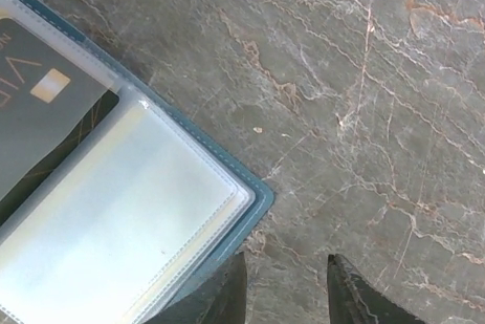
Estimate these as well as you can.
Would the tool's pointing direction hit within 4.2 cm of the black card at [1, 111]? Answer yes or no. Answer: no
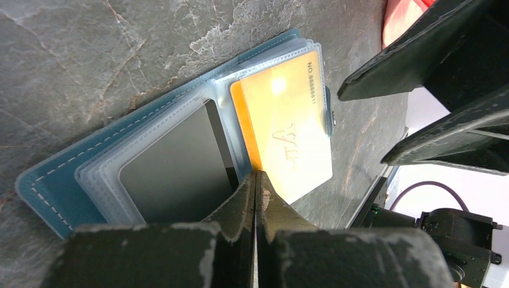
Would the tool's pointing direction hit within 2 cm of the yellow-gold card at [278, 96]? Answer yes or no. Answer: no
